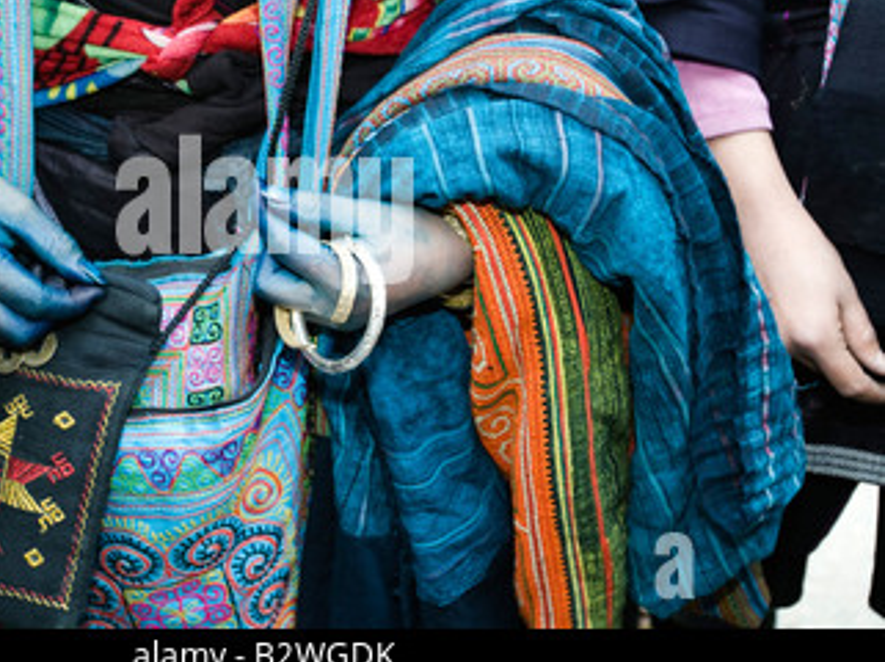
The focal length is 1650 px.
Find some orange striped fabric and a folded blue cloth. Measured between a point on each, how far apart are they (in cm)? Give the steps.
Orange striped fabric: pixel (552, 415), depth ≈ 123.1 cm
Folded blue cloth: pixel (627, 246), depth ≈ 118.6 cm
Offset in the image plane ≈ 13.3 cm
Depth offset = 123.1 − 118.6 = 4.5 cm
Total distance = √(offset in the image plane² + depth offset²) = √(13.3² + 4.5²) = 14.0 cm
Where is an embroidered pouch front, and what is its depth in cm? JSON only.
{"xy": [15, 459], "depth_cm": 124.5}
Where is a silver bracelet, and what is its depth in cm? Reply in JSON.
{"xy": [365, 340], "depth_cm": 119.8}
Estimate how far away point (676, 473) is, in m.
1.256
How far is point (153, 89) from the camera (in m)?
1.281
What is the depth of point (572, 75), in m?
1.200
